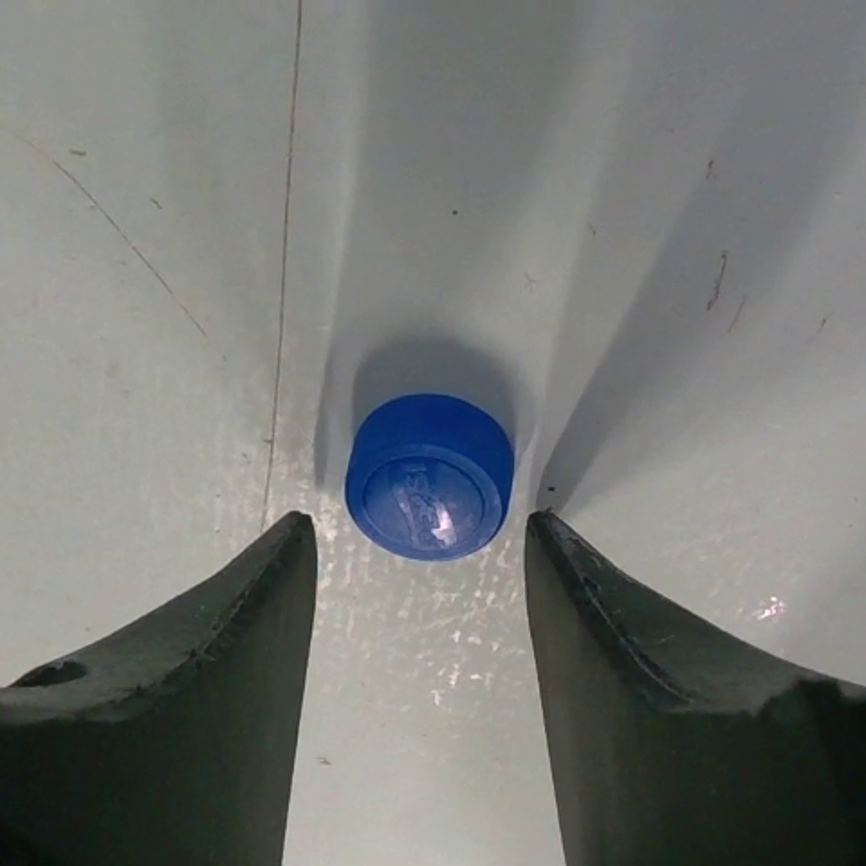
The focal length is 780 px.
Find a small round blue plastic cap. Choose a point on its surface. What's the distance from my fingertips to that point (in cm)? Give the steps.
Where the fingertips would meet: pixel (417, 527), depth ≈ 14.9 cm
Small round blue plastic cap: pixel (433, 455), depth ≈ 12.9 cm
Ahead = object depth - fingertip depth = 12.9 - 14.9 = -2.0 cm
Right of the fingertips ≈ 0.3 cm
Down from the fingertips ≈ -1.4 cm
Straight-line distance = sqrt(ahead^2 + right^2 + down^2) = sqrt((-2.0)^2 + 0.3^2 + (-1.4)^2) = 2.5 cm
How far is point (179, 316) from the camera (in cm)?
13.5
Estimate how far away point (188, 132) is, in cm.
11.6
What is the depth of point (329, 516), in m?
0.159
